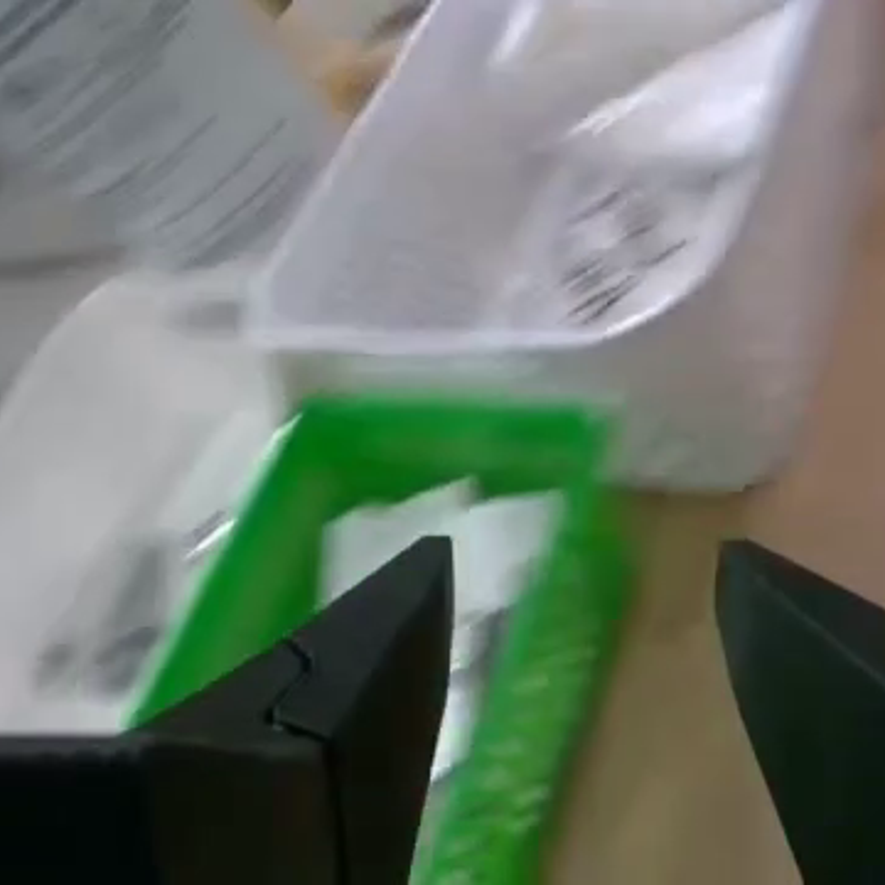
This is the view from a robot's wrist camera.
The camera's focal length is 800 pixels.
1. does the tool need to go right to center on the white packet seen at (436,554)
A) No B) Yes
A) No
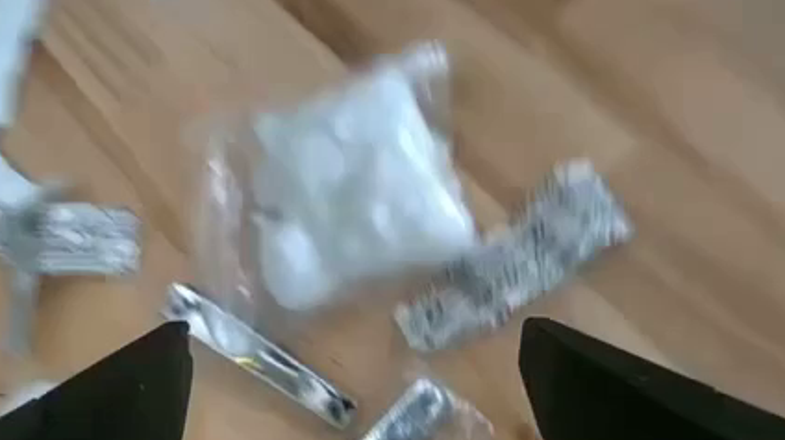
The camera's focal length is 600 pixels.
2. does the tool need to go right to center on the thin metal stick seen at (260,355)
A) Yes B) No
B) No
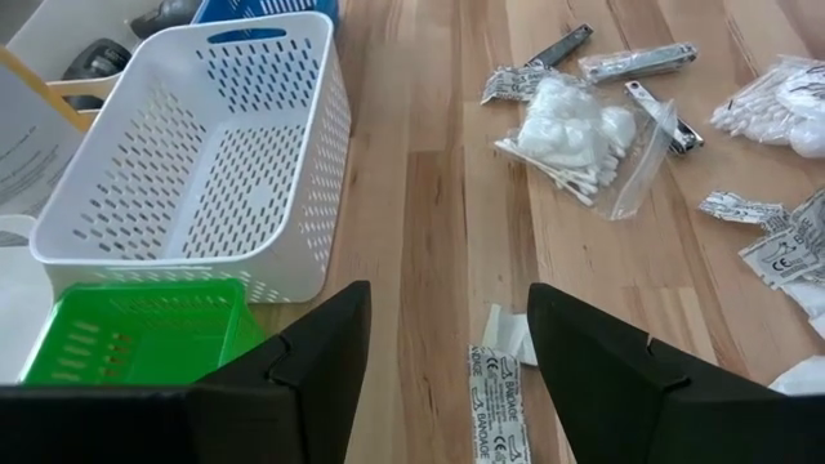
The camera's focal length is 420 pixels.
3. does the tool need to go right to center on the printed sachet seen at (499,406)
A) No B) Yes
B) Yes
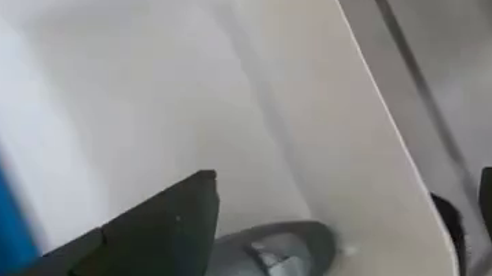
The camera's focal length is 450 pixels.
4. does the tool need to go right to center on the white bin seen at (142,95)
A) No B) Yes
A) No
